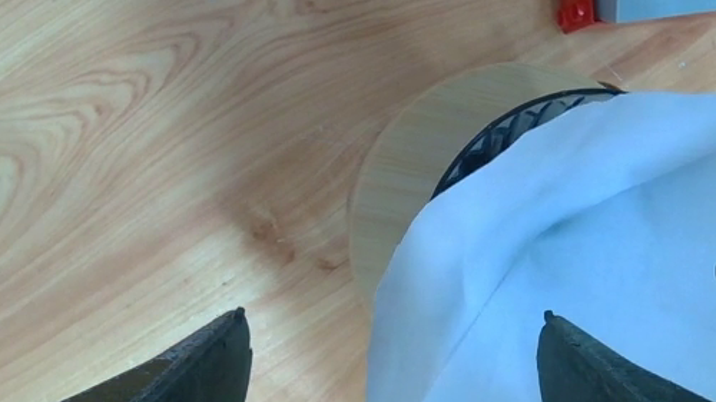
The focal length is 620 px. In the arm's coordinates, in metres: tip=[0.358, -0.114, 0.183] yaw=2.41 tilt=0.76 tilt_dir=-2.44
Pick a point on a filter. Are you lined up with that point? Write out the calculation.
Filter: pixel (627, 262)
Going straight down, the gripper lands at: (393, 324)
Gap right in the picture ≈ 0.057 m
Gap up in the picture ≈ 0.015 m
Picture right, in the arm's axes = (cos(yaw), sin(yaw)) = (cos(2.41), sin(2.41)) = (-0.744, 0.668)
Picture up, in the arm's axes = (-sin(yaw), cos(yaw)) = (-0.668, -0.744)
Move = gap right × picture right + gap up × picture up = 0.057 × (-0.744, 0.668) + 0.015 × (-0.668, -0.744) = (-0.052, 0.027) m
New position = tip + move = (0.358, -0.114) + (-0.052, 0.027) = (0.306, -0.087) m
Distance to move = √((-0.052)² + 0.027²) = 0.059 m
Lined up (within 0.02 m)? 0.059 ≥ 0.02, so no
